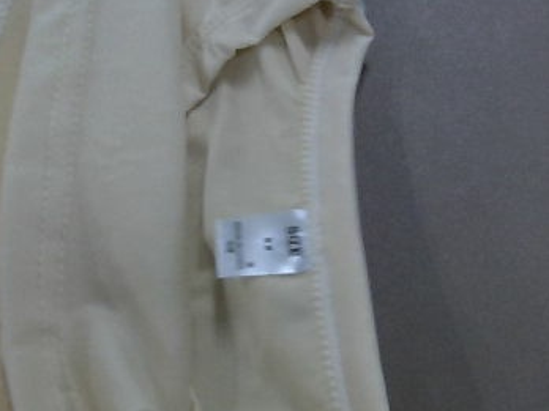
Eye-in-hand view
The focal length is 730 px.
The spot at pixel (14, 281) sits 20.4 centimeters from the camera.
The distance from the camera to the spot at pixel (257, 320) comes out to 20.1 centimeters.
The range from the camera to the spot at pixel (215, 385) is 19.9 centimeters.
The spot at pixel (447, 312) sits 20.7 centimeters from the camera.
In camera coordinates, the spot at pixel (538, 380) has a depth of 19.6 centimeters.
